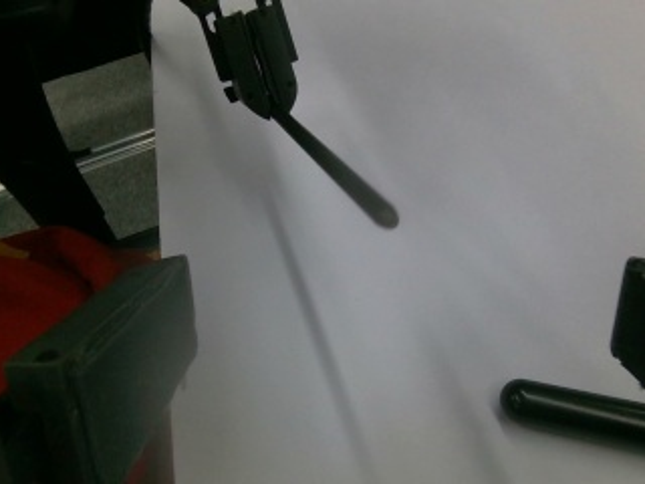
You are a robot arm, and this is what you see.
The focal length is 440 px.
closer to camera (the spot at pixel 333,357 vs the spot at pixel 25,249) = spot at pixel 333,357
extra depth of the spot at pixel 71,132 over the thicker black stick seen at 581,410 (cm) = 135.1
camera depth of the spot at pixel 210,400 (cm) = 19.5
